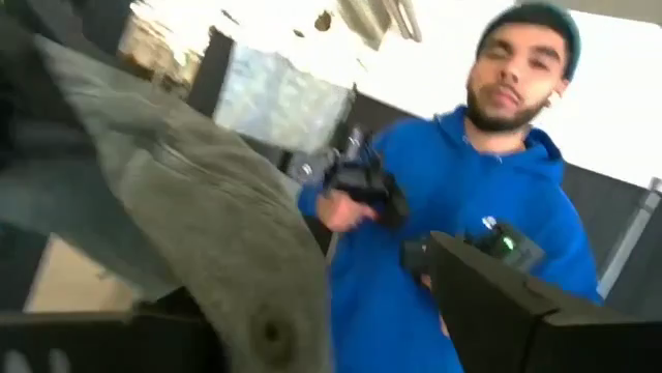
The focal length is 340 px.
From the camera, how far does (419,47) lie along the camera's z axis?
3.17m

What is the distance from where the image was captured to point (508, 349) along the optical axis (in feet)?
0.22

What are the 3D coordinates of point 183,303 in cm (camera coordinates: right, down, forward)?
(-2.8, 2.1, 6.2)

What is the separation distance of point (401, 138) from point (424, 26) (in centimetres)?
284.2

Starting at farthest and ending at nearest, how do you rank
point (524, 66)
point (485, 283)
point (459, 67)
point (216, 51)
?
point (459, 67) → point (216, 51) → point (524, 66) → point (485, 283)

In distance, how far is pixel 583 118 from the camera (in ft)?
6.15

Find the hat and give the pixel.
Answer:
[198, 222]

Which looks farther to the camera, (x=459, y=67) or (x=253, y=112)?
(x=459, y=67)

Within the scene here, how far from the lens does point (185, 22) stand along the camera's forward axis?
13.537 feet

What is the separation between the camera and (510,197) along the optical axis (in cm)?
71.7

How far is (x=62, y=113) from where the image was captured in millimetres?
136

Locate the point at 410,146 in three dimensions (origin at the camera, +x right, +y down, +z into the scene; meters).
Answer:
(0.183, -0.102, 0.800)

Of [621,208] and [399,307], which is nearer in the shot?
[399,307]

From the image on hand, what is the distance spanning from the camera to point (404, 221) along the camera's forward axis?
68.4 cm

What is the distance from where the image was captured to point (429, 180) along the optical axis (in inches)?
29.62

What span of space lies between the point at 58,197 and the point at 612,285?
2083 millimetres

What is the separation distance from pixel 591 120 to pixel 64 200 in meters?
2.35

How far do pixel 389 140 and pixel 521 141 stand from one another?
0.31 m
